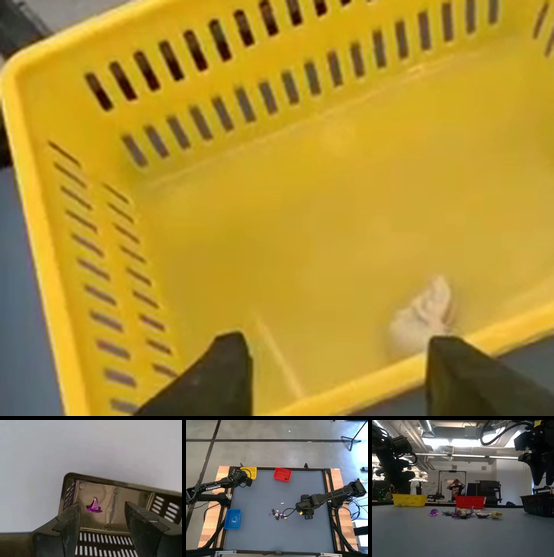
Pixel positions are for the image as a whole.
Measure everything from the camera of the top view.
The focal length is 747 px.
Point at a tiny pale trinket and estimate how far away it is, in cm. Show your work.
Location: (426, 316)
Edge pixels: (393, 351), (452, 296)
Apparent size = √((452 − 393)² + (351 − 296)²) = 81 px
Physical size ≈ 2.1 cm
Depth = focal length × physical size ÷ apparent size = 747 × 2.1 ÷ 81 = 19.4 cm
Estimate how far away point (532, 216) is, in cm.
20.1
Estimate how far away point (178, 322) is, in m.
0.211
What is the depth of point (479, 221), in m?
0.204
